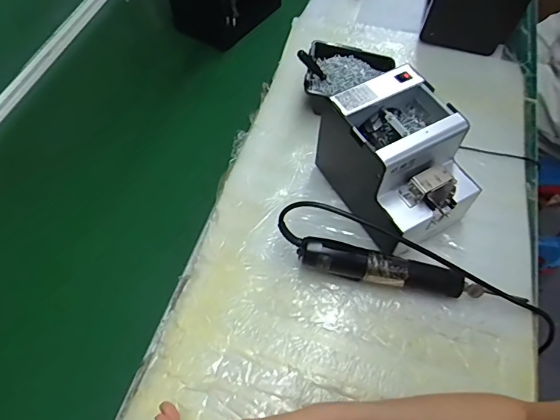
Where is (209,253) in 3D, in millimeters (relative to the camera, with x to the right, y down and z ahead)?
(-94, 57, 578)

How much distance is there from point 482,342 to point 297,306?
0.731 ft

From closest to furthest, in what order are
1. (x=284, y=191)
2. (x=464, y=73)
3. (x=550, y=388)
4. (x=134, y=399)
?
1. (x=134, y=399)
2. (x=284, y=191)
3. (x=464, y=73)
4. (x=550, y=388)

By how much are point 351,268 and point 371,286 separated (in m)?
0.039

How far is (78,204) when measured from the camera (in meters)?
0.745

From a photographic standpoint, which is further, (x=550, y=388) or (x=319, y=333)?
(x=550, y=388)

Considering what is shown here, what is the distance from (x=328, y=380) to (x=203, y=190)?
1.283 feet

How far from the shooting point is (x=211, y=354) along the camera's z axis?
50.8cm

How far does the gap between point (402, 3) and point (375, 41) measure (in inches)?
6.42

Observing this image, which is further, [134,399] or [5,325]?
[5,325]

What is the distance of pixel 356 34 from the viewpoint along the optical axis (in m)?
0.819

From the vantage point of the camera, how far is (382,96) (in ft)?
1.762

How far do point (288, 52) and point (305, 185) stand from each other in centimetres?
29.3

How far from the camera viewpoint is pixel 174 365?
19.74 inches

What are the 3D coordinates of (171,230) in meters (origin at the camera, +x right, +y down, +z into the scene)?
(-0.191, 0.036, 0.771)

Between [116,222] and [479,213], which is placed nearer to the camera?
[479,213]

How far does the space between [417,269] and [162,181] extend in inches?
17.80

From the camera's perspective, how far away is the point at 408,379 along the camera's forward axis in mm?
495

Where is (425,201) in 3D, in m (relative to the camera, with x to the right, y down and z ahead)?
(0.175, -0.010, 0.525)

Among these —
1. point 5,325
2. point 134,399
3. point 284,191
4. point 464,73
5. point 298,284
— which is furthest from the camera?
point 464,73

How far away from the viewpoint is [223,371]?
500mm

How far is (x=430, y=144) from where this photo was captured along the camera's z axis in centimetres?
50.4

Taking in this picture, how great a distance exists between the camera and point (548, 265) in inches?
52.36
